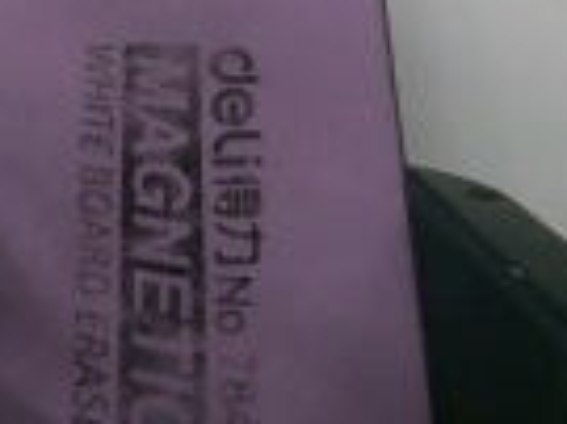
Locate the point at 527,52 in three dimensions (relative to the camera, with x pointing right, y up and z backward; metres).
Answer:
(0.035, 0.024, -0.145)

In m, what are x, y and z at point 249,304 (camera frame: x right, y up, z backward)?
(-0.003, -0.008, -0.083)

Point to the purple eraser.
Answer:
[174, 295]

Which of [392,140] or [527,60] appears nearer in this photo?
[392,140]

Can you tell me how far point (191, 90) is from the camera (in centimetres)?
8.8

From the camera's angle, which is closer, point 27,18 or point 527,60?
point 27,18

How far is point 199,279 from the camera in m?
0.083

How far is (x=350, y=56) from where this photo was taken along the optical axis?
9.2cm

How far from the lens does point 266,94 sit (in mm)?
89

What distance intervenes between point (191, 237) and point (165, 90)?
15 mm

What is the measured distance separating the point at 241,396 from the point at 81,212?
0.072 feet

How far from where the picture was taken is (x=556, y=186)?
0.138m

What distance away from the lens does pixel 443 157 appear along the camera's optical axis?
13.7 cm

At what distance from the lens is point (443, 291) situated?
86 mm

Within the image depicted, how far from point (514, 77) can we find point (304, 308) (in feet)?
0.239

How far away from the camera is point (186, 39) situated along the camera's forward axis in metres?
0.090

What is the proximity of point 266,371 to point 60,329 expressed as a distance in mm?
19
